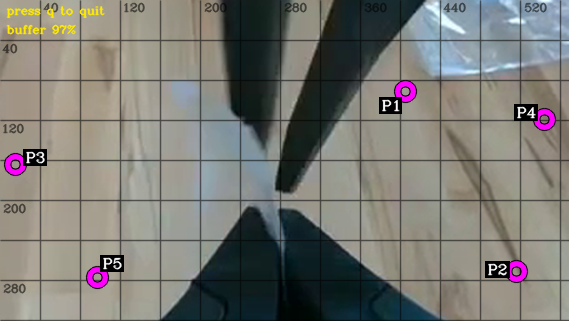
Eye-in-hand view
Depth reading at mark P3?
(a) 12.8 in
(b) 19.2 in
a
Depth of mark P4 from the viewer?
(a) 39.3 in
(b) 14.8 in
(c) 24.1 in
b
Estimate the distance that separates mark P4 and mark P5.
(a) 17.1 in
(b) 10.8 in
b
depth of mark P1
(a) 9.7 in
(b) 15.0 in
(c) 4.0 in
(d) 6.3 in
b
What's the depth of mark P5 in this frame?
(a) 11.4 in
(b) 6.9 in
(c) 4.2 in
a
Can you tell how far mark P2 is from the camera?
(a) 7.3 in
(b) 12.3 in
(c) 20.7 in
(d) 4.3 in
b
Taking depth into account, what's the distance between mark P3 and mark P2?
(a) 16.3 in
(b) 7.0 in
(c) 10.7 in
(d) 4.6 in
c
